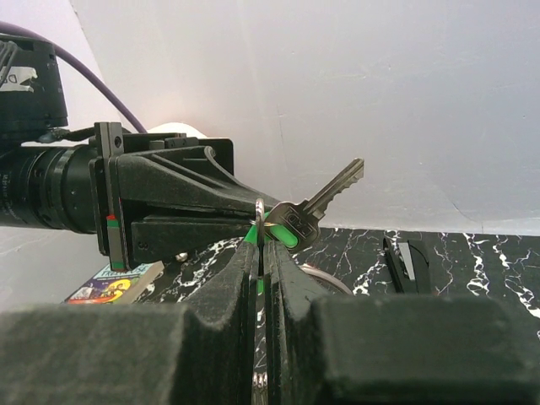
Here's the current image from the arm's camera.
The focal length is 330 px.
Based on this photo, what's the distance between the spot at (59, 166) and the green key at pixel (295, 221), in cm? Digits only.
15.0
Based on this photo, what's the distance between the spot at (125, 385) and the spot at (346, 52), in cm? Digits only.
59.2
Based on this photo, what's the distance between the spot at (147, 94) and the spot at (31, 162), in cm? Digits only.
60.3
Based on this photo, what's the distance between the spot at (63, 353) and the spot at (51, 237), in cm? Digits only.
77.2
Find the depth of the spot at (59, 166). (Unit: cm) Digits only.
19.9
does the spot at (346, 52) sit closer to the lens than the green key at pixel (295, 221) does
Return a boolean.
false
